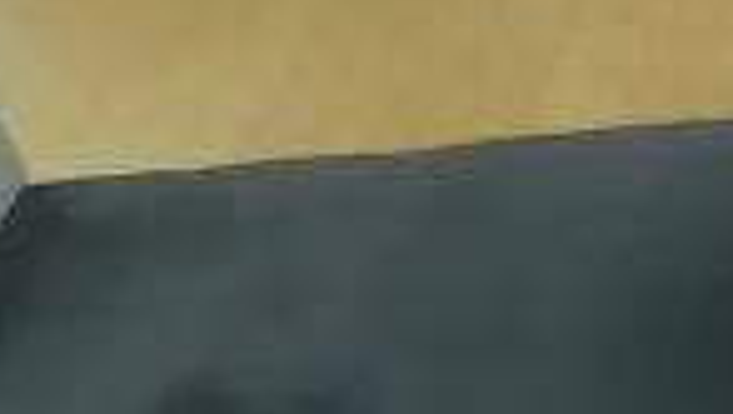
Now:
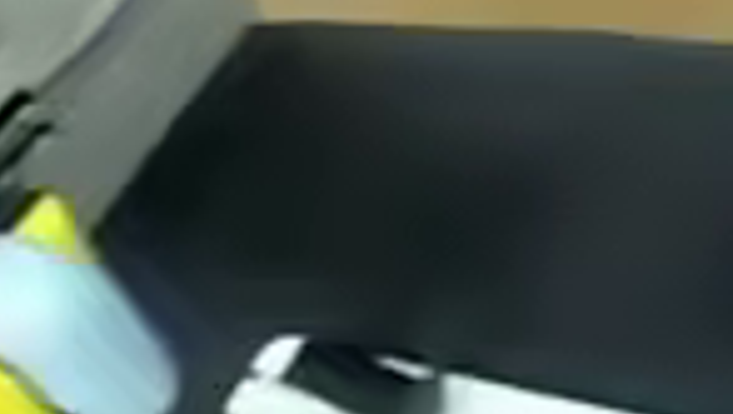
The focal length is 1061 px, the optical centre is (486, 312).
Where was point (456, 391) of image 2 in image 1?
out of view
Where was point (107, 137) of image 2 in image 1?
out of view
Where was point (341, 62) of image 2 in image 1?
[94, 215]
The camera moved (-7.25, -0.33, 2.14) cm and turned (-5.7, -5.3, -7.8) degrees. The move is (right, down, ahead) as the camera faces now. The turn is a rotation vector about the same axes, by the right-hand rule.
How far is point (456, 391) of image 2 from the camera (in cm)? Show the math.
In image 1: out of view, so can't triangulate
Depth ≈ 35.2 cm
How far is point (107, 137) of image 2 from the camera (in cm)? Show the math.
In image 1: out of view, so can't triangulate
Depth ≈ 50.7 cm
